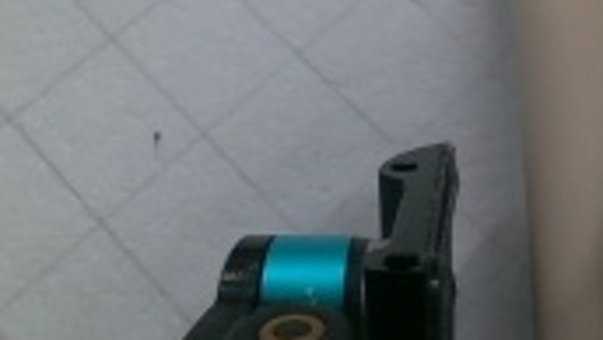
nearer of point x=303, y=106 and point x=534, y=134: point x=534, y=134
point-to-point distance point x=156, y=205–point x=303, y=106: 1.0in
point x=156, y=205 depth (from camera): 4.7in
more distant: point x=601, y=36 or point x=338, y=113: point x=338, y=113
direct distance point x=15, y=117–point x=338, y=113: 2.0in
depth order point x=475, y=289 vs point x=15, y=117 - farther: point x=15, y=117
